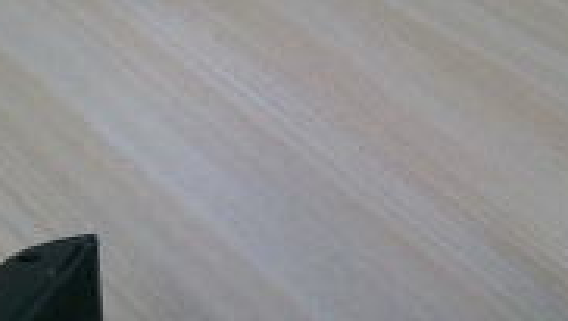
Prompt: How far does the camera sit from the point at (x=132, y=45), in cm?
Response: 17.5 cm

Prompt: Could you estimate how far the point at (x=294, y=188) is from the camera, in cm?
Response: 15.1 cm

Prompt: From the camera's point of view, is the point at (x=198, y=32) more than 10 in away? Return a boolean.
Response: false

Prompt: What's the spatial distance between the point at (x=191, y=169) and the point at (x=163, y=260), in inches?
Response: 0.9 in

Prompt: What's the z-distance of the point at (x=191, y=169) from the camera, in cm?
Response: 15.3 cm

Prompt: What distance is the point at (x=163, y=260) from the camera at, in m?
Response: 0.140 m

